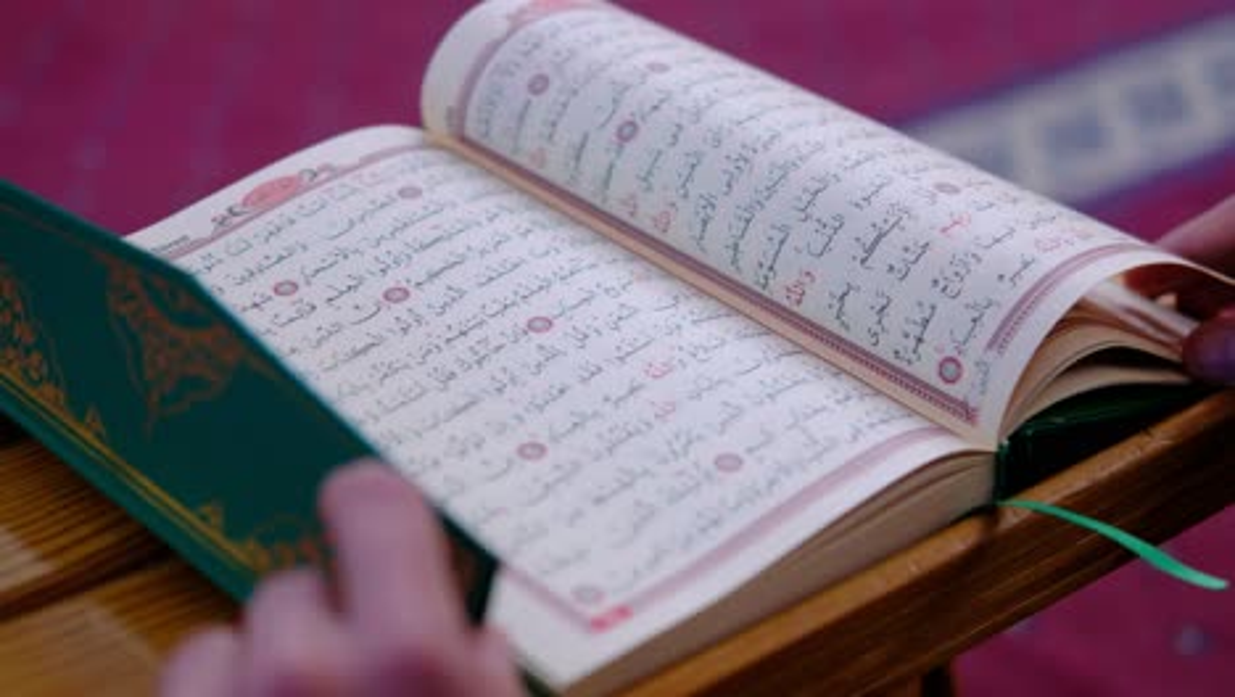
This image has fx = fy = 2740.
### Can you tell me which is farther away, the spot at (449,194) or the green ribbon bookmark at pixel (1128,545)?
spot at (449,194)

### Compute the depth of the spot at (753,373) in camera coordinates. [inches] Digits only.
28.2

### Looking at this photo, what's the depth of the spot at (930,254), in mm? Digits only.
726

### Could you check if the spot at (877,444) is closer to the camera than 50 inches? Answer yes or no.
yes

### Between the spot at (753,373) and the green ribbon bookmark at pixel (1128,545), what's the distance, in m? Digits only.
0.106

